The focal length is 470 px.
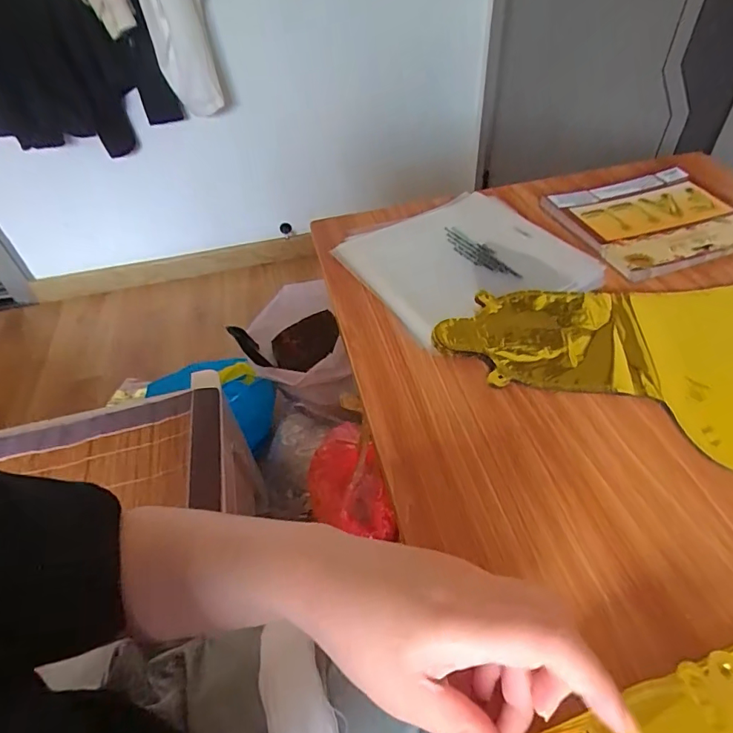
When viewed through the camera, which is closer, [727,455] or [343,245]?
[727,455]

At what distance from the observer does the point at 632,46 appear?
121.9 cm

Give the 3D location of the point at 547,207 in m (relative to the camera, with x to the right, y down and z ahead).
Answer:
(0.214, -0.189, 0.538)

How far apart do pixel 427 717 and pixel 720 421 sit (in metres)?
0.281

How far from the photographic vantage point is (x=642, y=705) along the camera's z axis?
0.705 feet

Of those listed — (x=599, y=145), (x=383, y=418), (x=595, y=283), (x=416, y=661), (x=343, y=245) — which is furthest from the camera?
(x=599, y=145)

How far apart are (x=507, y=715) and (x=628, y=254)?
1.360ft

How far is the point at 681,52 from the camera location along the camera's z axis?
0.768m

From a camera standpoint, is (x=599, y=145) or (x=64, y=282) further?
(x=64, y=282)

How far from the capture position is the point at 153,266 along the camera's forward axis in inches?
68.25

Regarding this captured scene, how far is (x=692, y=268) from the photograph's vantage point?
45.9cm

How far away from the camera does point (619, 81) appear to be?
1315mm

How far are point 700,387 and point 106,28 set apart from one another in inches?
56.86

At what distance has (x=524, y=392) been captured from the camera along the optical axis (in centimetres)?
36.4

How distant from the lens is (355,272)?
1.572ft

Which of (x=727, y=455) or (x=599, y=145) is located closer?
(x=727, y=455)

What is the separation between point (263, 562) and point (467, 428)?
0.169m

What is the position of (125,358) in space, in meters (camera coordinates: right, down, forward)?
(-0.921, -0.033, 1.826)

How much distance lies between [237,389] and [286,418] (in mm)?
132

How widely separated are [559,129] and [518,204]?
45.42 inches

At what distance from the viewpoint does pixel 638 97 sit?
1.358 m

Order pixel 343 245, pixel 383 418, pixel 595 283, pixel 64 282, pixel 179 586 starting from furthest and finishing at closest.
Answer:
1. pixel 64 282
2. pixel 343 245
3. pixel 595 283
4. pixel 383 418
5. pixel 179 586

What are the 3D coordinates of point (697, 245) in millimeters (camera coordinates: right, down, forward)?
(342, -125, 464)
